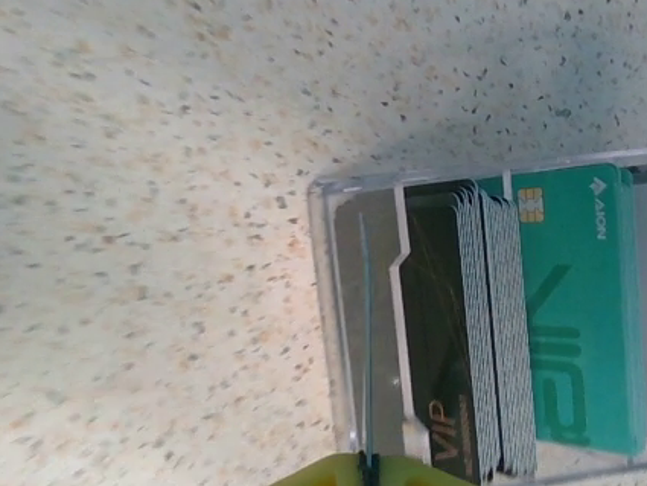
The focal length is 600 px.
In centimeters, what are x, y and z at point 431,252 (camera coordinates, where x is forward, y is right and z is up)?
(17.4, 3.2, -0.3)

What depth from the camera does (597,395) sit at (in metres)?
0.180

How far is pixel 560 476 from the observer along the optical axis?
0.243m

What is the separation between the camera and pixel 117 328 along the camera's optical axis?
20.3 centimetres

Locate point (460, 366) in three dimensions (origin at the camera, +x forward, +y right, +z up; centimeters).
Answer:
(17.2, 4.0, -3.6)

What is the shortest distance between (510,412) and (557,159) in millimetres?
113

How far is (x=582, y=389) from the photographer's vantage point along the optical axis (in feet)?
0.602

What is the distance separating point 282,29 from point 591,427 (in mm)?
169

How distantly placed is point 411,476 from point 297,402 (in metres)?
0.141

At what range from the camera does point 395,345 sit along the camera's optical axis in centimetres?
19.9

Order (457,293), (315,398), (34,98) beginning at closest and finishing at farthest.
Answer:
(457,293) < (34,98) < (315,398)

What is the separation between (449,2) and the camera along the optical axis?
225mm

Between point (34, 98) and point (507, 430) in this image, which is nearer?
point (507, 430)

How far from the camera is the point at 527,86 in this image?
9.19 inches

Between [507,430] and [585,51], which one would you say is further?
[585,51]

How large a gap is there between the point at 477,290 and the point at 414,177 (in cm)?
6.8

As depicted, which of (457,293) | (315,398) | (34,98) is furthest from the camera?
(315,398)

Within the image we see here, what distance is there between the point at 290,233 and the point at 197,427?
7.5 cm

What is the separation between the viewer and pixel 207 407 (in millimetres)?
211

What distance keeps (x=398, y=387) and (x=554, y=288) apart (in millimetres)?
61

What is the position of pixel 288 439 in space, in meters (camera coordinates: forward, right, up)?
(0.217, -0.013, -0.072)

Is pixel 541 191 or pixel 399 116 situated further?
pixel 399 116

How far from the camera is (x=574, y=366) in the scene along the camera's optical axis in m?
0.184
